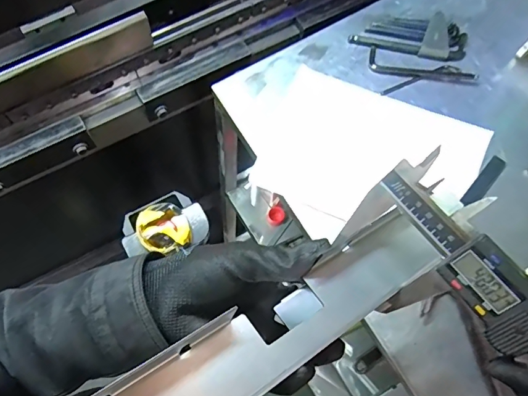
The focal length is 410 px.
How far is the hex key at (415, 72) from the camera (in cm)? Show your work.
Edges: (368, 59), (476, 79)
Actual span ≈ 16.9 cm
Span in pixels = √((476 - 368)² + (79 - 59)²) = 110 px
Depth = focal length × actual span / span in pixels = 410 × 16.9 / 110 = 63.0 cm
